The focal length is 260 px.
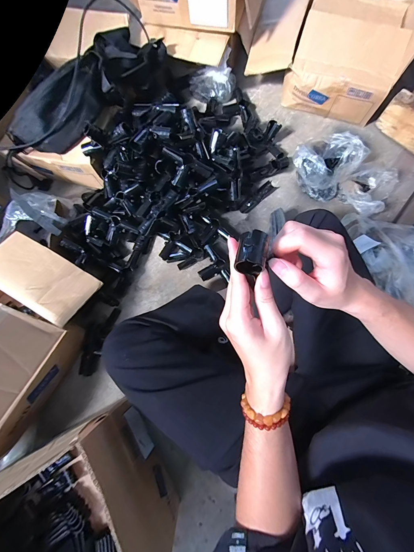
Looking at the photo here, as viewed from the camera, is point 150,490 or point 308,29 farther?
point 308,29

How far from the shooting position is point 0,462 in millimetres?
617

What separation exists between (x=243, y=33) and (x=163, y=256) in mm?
690

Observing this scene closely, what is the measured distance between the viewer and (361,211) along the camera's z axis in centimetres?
65.9

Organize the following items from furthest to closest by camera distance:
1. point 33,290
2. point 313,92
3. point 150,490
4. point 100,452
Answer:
point 313,92
point 33,290
point 150,490
point 100,452

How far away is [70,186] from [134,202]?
0.881 ft

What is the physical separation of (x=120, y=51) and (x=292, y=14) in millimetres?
533

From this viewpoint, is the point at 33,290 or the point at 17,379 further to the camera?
the point at 33,290

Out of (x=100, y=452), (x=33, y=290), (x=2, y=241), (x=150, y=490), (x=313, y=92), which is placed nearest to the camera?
(x=100, y=452)

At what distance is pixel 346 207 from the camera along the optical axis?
731 mm

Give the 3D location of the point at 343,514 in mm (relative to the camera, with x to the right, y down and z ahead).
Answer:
(122, 211, 234)

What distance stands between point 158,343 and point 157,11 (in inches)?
35.24

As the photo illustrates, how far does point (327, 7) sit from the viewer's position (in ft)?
2.450

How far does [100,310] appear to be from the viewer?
0.688 meters

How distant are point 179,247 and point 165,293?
129 mm

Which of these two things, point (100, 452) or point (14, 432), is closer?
point (100, 452)

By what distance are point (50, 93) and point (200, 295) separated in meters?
0.589

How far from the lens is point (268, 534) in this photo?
28.2cm

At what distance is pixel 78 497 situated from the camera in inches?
21.08

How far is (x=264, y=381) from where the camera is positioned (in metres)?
0.272

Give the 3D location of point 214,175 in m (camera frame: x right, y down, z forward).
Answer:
(0.020, -0.255, 0.647)

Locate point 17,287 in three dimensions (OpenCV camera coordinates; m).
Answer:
(-0.426, 0.025, 0.587)

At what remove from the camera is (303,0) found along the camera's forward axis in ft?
2.484
